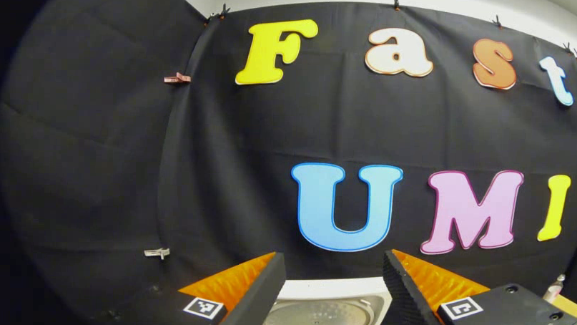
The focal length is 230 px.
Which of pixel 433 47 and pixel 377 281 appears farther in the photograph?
pixel 433 47

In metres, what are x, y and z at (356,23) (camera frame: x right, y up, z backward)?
(0.225, 0.583, -0.669)

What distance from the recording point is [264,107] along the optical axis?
724 millimetres

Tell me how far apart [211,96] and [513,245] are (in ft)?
3.91

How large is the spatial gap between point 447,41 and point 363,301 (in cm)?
92.0

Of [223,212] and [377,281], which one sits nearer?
[377,281]

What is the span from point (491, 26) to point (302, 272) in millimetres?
1336

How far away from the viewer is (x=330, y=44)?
685 mm

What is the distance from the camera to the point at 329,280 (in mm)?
300

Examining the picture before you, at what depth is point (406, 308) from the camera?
3.07 inches

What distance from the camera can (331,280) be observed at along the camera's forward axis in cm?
29.7

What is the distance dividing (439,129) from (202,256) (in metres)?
0.95

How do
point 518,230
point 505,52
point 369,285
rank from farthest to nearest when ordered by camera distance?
point 505,52
point 518,230
point 369,285

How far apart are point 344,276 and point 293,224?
25.5 centimetres

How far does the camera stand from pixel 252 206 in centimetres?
72.1

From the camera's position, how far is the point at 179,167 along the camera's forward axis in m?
0.79

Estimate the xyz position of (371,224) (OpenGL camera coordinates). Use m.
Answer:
(0.235, -0.210, -0.615)

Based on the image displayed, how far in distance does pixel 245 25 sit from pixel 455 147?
0.95 meters

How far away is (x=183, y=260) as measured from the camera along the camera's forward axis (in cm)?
74.5

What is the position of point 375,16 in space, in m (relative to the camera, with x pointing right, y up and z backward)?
(0.299, 0.628, -0.653)

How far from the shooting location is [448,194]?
1.785 feet

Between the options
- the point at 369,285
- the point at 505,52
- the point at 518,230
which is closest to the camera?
the point at 369,285
